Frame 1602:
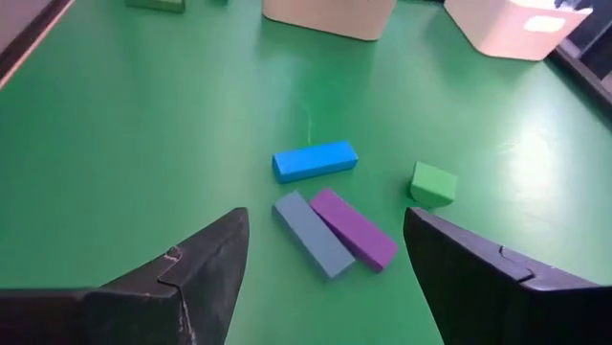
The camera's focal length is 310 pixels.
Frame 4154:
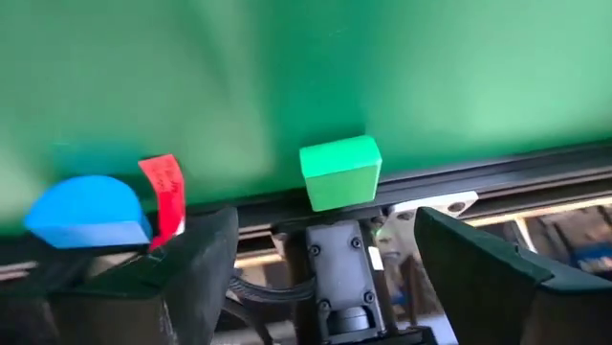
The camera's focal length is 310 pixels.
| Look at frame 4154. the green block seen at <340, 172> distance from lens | 13.8 cm |
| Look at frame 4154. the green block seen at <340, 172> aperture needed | 3.5 cm |
